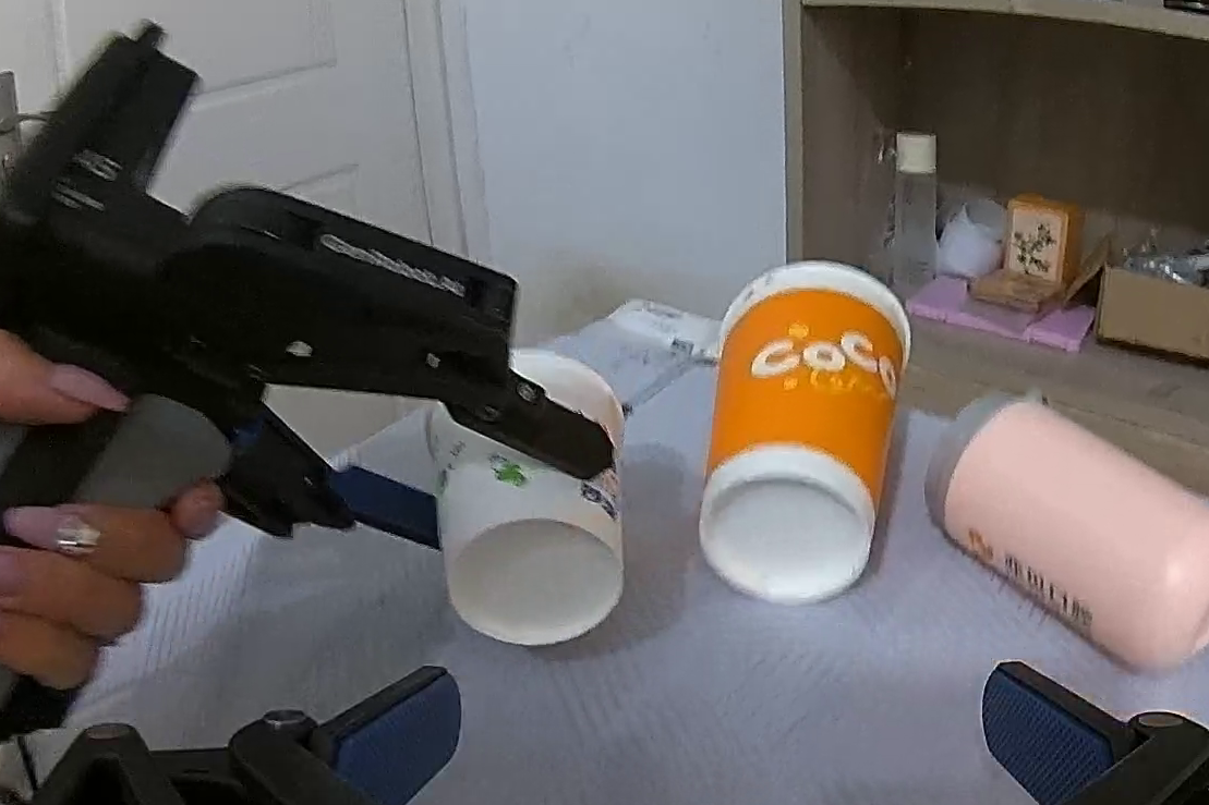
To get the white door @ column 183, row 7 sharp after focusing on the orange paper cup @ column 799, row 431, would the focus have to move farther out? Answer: Yes
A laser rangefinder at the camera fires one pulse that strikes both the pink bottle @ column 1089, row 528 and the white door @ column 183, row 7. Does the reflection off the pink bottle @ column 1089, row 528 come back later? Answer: No
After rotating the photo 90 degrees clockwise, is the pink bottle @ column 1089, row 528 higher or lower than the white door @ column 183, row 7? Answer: Lower
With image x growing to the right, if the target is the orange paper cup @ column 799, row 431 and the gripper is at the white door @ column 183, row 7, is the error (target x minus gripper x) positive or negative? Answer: Positive
